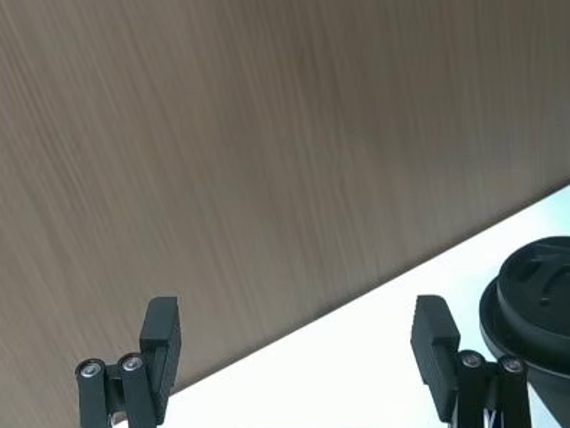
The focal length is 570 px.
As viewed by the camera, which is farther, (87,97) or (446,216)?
(446,216)

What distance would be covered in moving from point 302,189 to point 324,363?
0.126 meters

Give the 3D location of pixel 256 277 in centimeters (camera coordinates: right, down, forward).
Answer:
(-2.1, 4.6, 41.6)

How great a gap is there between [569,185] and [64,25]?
456 mm

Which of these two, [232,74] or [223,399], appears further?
[223,399]

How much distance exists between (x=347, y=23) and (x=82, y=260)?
234 mm

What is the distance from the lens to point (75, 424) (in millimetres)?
388

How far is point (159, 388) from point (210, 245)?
0.235 metres

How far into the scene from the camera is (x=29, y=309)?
1.149 ft

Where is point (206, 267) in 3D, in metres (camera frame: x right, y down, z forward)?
(-0.055, 0.037, 0.395)

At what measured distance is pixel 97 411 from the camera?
0.490 ft

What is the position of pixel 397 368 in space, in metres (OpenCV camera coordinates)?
(0.077, 0.104, 0.388)

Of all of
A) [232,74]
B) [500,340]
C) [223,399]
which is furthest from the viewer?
[223,399]

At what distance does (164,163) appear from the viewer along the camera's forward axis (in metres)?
0.358

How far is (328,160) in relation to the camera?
41.1 cm

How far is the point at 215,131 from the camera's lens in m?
0.366

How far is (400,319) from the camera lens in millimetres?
429

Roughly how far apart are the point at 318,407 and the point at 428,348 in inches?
8.94

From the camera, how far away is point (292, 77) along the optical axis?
37.8 cm

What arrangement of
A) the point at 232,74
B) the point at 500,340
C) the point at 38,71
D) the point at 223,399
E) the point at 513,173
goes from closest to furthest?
1. the point at 500,340
2. the point at 38,71
3. the point at 232,74
4. the point at 223,399
5. the point at 513,173

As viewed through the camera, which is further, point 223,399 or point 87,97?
point 223,399

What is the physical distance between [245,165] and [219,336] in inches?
5.09

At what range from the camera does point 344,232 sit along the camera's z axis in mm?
437
